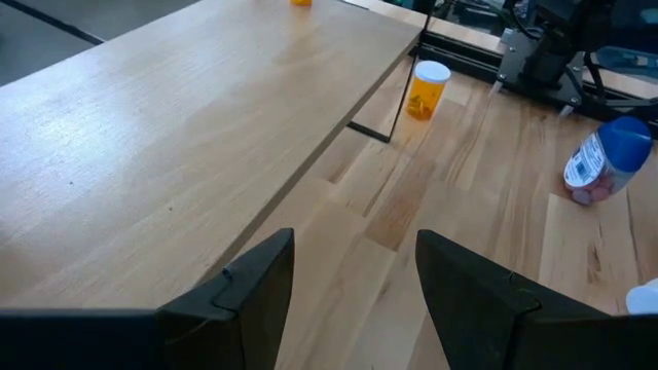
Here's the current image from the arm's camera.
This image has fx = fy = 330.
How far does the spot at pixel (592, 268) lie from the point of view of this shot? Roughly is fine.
Around 34 cm
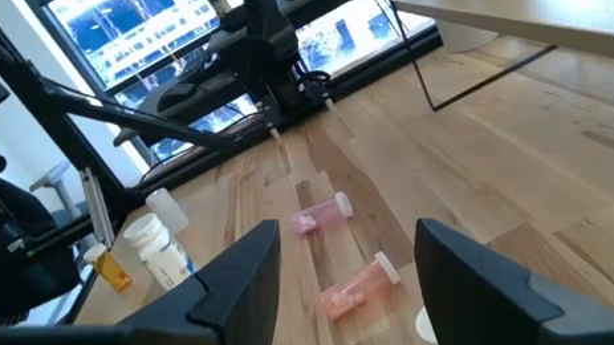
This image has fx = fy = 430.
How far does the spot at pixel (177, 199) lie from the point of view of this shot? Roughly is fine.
Around 72 cm
